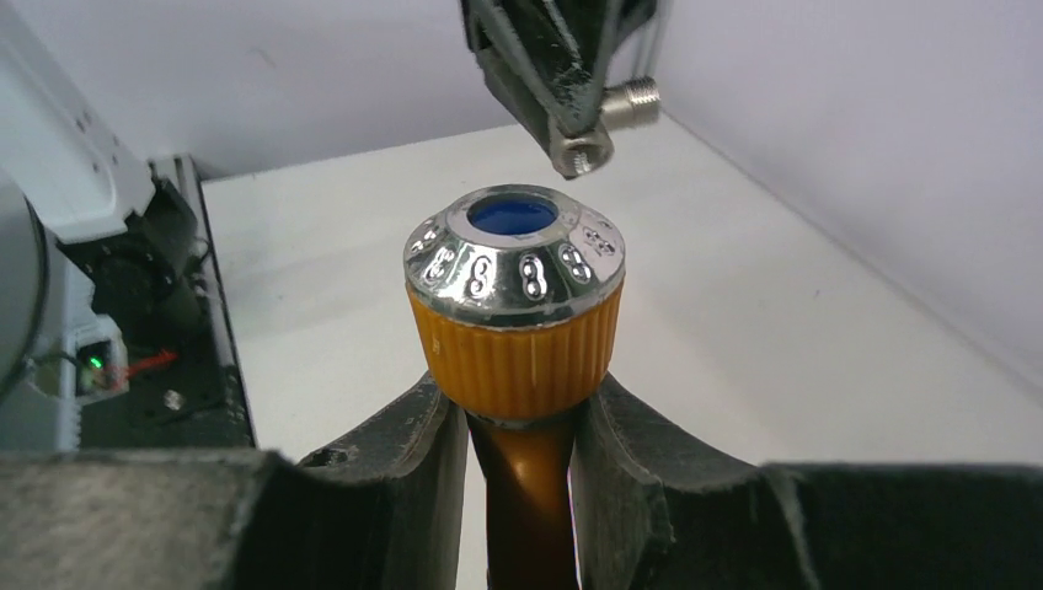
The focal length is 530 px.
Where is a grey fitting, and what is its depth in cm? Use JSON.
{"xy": [581, 153], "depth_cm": 21.7}
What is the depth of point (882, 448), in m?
0.474
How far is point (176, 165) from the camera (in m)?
0.666
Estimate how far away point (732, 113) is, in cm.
81.1
